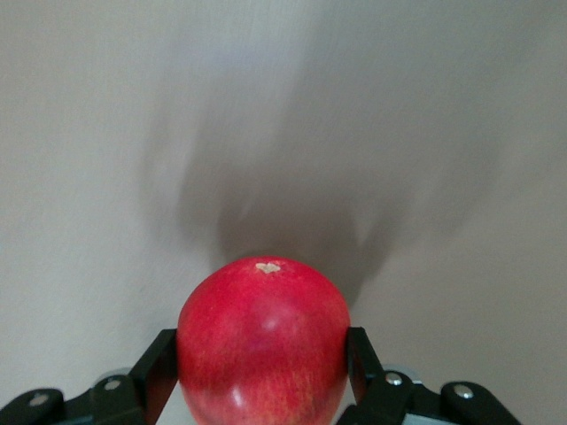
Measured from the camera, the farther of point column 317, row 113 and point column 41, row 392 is point column 317, row 113.
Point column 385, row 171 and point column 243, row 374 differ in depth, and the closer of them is point column 243, row 374.
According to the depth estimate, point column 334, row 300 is 13.7 centimetres from the camera.
